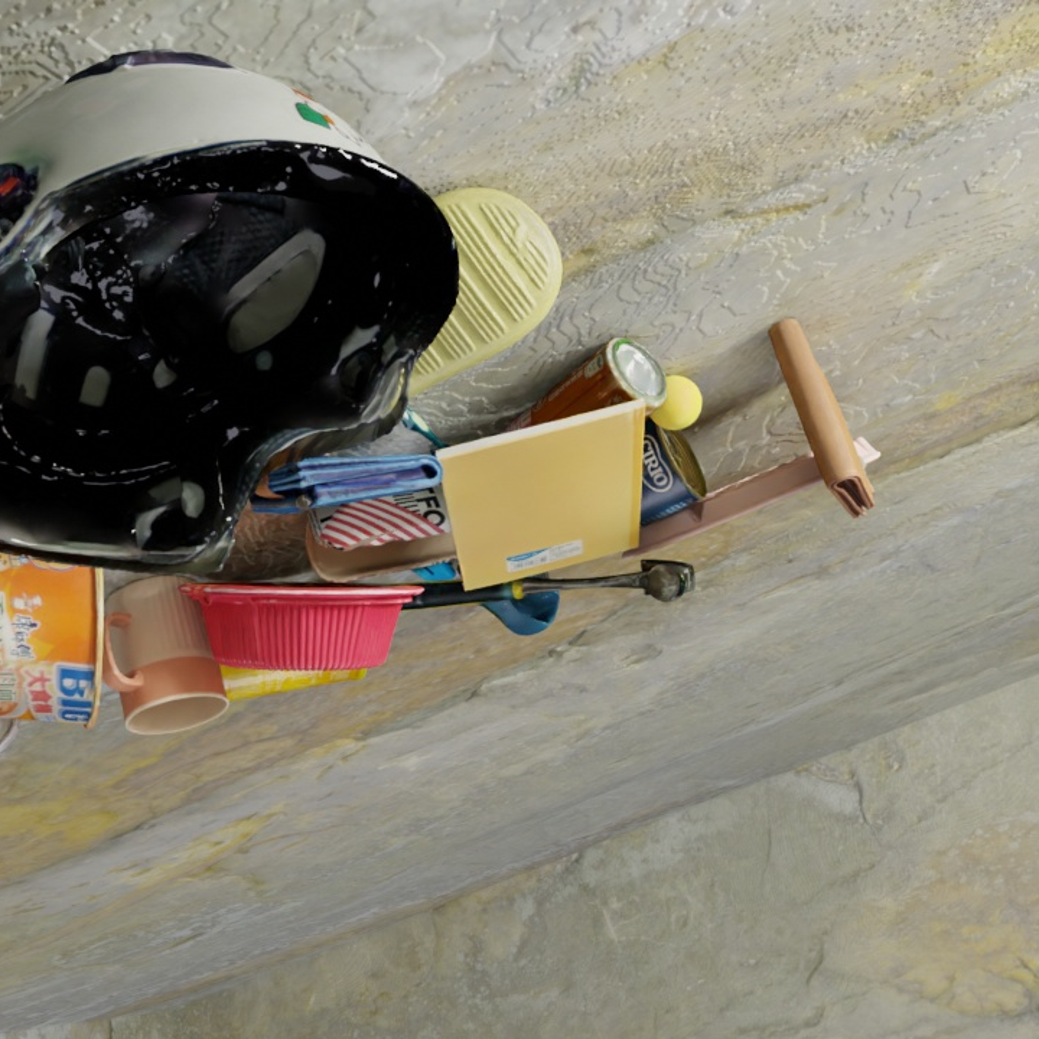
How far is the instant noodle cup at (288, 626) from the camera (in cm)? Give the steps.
Edge pixels: (183, 588), (422, 591)
True size ≈ 18.7 cm
Size in the image = √((422 − 183)² + (591 − 588)²) = 239 px
Focal length ≈ 1320 px
Depth = focal length × true size ÷ size in the image = 1320 × 18.7 ÷ 239 = 103.3 cm
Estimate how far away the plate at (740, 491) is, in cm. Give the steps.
Edge pixels: (629, 552), (878, 450)
True size ≈ 22.9 cm
Size in the image = √((878 − 629)² + (552 − 450)²) = 269 px
Depth = focal length × true size ÷ size in the image = 1320 × 22.9 ÷ 269 = 112.4 cm
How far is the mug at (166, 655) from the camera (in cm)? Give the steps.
Edge pixels: (130, 582), (184, 731)
True size ≈ 12.6 cm
Size in the image = √((184 − 130)² + (731 − 582)²) = 158 px
Depth = focal length × true size ÷ size in the image = 1320 × 12.6 ÷ 158 = 105.3 cm
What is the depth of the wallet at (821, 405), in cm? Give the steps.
Edge pixels: (779, 321), (862, 515)
True size ≈ 15.6 cm
Size in the image = √((862 − 779)² + (515 − 321)²) = 211 px
Depth = focal length × true size ÷ size in the image = 1320 × 15.6 ÷ 211 = 97.6 cm
